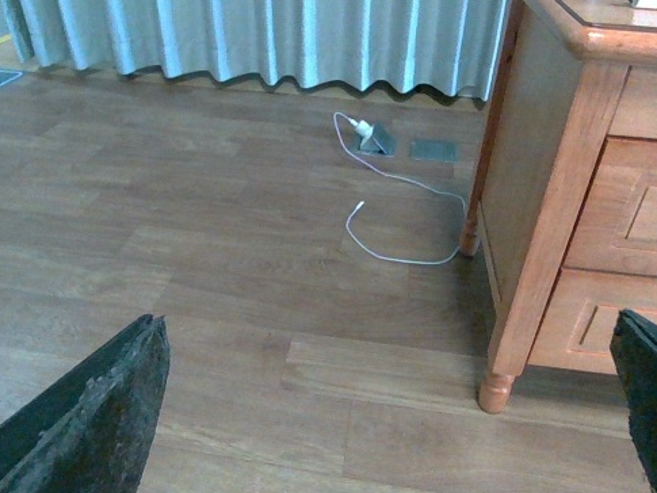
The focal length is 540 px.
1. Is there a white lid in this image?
No
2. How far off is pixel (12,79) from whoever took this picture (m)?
About 1.704 m
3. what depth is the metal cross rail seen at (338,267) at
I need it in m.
No metal cross rail in view, so I can't say.
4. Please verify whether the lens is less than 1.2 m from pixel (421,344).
Yes
